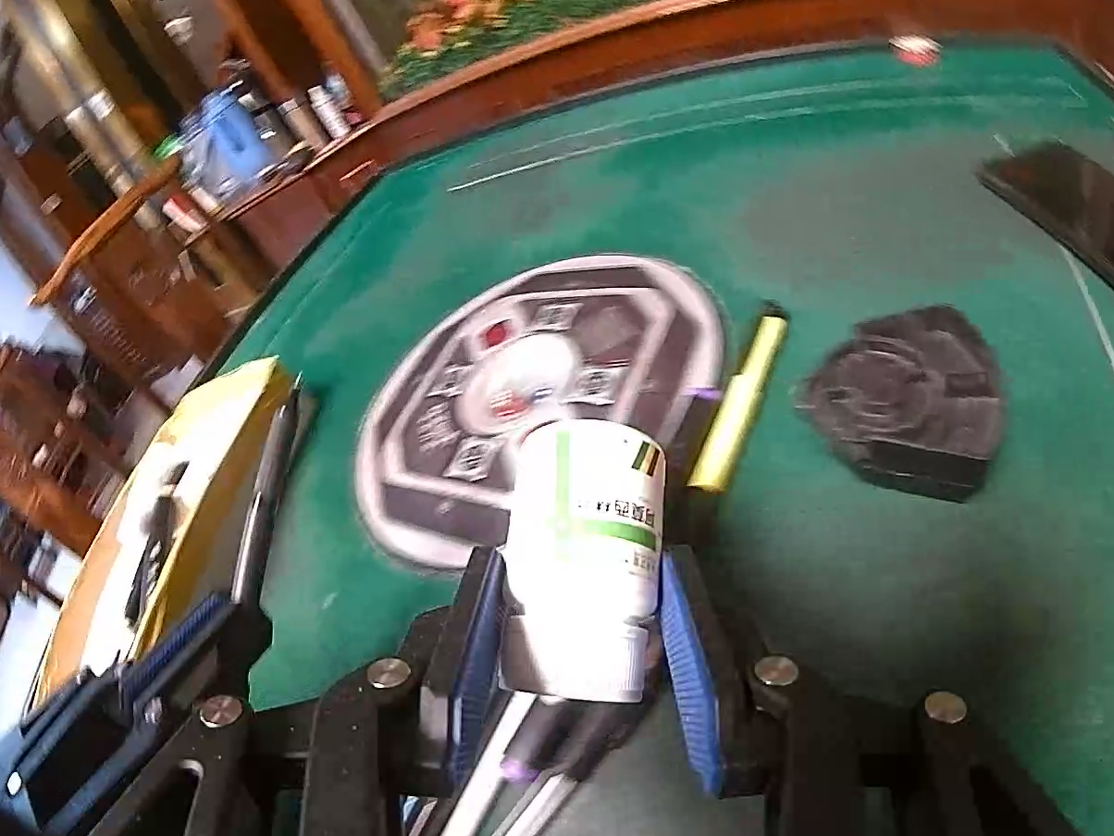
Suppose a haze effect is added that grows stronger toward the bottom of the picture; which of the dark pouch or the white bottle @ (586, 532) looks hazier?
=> The white bottle.
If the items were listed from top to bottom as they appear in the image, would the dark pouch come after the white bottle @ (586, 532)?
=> No.
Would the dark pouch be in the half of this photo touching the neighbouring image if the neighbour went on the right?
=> Yes.
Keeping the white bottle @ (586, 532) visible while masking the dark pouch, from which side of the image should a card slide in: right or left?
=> Right.
